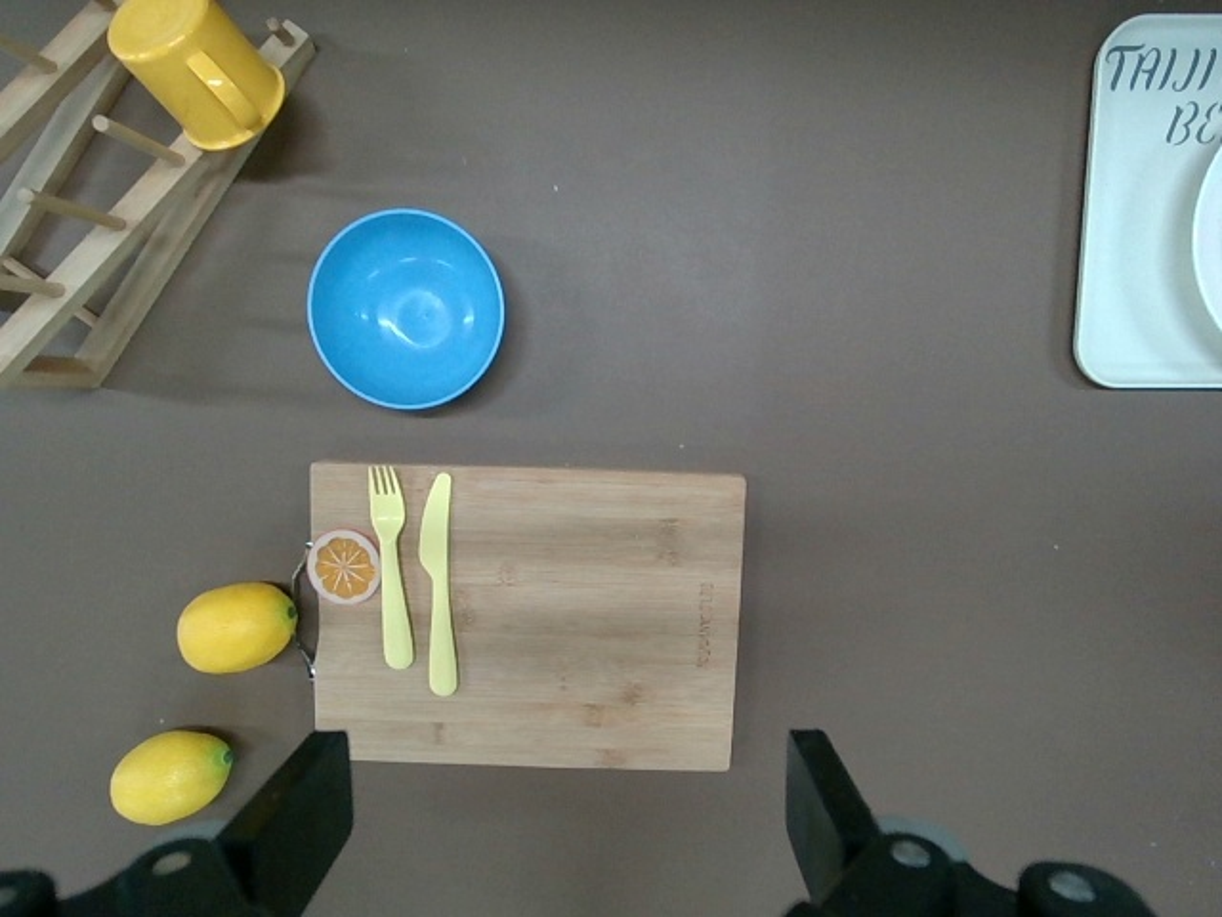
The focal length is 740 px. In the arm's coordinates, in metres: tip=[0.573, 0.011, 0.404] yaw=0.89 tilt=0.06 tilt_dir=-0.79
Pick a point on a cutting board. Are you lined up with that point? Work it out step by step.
Cutting board: at (571, 631)
Going straight down, the gripper lands at: (607, 468)
Offset right in the picture ≈ -0.031 m
Offset up in the picture ≈ -0.124 m
Picture right, in the arm's axes = (cos(yaw), sin(yaw)) = (cos(0.89), sin(0.89)) = (0.629, 0.777)
Picture up, in the arm's axes = (-sin(yaw), cos(yaw)) = (-0.777, 0.629)
Move = offset right × picture right + offset up × picture up = -0.031 × (0.629, 0.777) + (-0.124) × (-0.777, 0.629) = (0.077, -0.102) m
Target = tip + move = (0.573, 0.011) + (0.077, -0.102) = (0.650, -0.091) m
Length of the move = √(0.077² + (-0.102)²) = 0.128 m
Lined up (within 0.02 m)? 0.128 ≥ 0.02, so no
